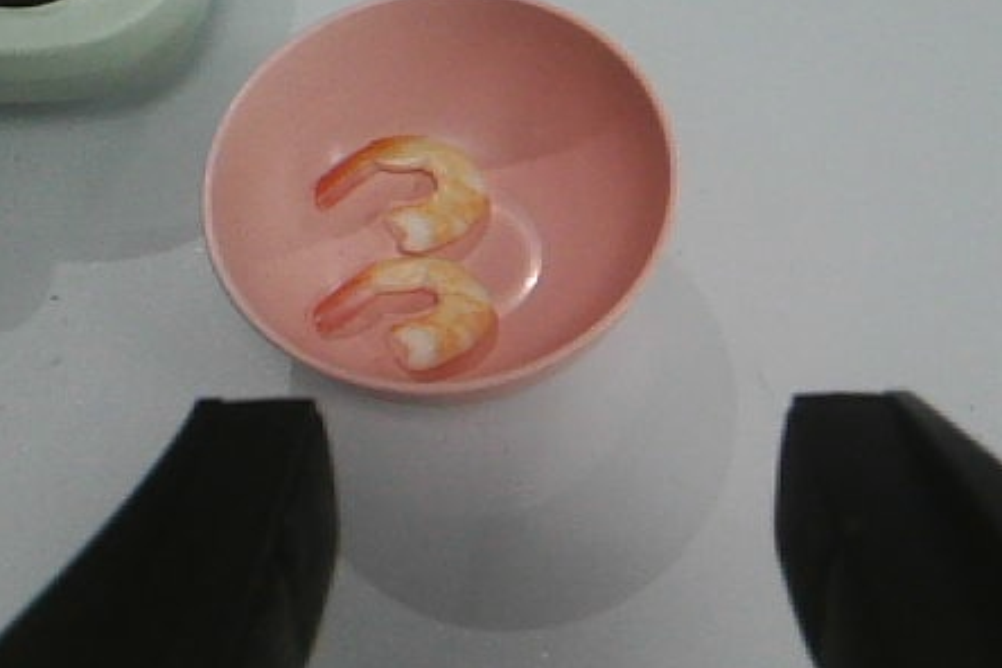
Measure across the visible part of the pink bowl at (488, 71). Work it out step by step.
Real size ≈ 13.2 cm
Edge pixels: (206, 192), (673, 192)
Apparent size = 673 - 206 = 467 px
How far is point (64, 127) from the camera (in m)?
0.400
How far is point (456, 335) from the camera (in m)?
0.333
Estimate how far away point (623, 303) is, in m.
0.291
